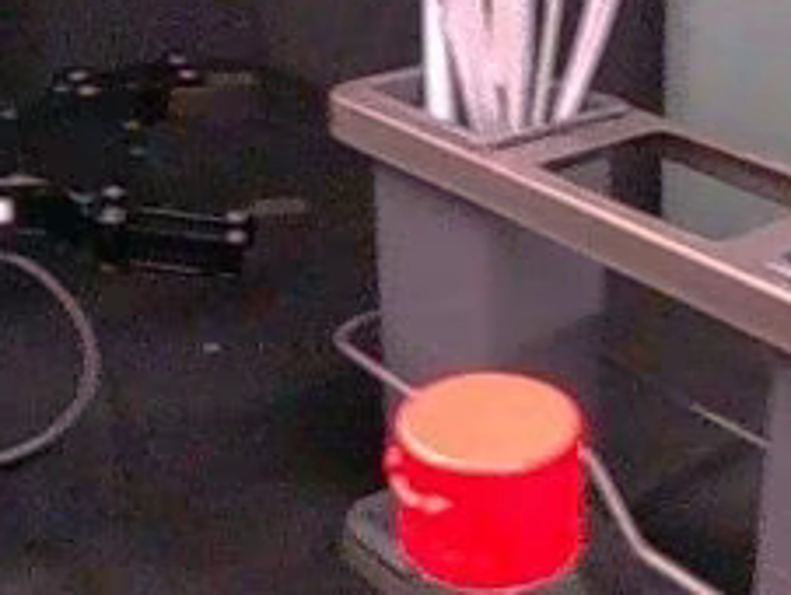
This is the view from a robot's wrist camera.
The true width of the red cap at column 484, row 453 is 0.029 m.
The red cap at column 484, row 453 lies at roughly 0.205 m from the camera.
